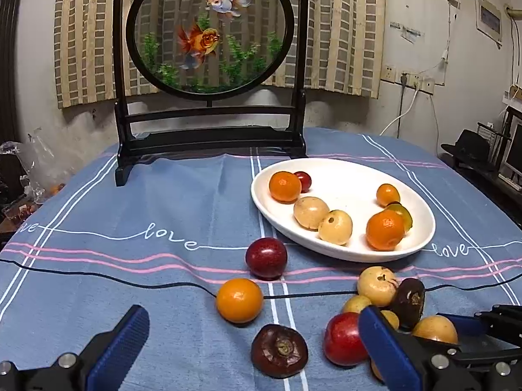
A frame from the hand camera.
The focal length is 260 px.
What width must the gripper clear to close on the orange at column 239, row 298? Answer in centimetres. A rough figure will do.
approximately 4 centimetres
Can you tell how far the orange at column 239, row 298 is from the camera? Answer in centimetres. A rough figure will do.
approximately 20 centimetres
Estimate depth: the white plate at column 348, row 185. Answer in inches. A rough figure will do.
approximately 16 inches
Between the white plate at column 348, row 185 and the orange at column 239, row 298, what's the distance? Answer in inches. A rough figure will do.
approximately 11 inches
